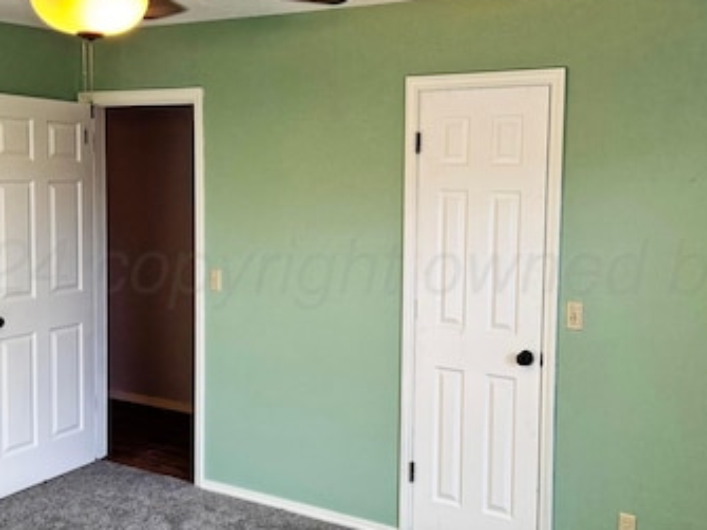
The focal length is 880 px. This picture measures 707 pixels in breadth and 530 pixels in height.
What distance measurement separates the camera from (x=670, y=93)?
124 inches

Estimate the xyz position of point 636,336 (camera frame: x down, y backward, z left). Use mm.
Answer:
(272, -3280, -1070)

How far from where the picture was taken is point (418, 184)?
3.75 meters

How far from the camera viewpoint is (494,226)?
3.57 m

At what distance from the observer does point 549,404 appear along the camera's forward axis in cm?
349

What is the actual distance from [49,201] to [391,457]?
2.20 meters

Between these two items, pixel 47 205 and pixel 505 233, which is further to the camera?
pixel 47 205

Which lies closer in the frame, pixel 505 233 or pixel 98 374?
pixel 505 233

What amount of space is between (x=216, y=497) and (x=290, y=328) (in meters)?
0.98

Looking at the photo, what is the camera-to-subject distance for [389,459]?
396 centimetres

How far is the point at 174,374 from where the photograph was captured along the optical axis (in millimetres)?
6155

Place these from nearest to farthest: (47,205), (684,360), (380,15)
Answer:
(684,360) < (380,15) < (47,205)

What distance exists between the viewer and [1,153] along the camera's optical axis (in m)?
4.30

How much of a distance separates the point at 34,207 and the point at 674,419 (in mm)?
3208

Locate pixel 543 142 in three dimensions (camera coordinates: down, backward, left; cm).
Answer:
(-48, -343, -75)

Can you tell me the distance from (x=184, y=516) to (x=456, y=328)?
162cm

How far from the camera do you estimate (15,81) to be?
4.59 m

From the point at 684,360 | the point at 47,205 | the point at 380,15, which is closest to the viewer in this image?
the point at 684,360

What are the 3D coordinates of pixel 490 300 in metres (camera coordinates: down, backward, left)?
(0.15, -3.61, -0.57)

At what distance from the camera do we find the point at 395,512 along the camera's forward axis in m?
3.95

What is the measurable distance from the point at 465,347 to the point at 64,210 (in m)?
2.31

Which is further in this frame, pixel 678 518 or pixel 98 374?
pixel 98 374

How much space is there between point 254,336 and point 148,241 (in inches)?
84.2
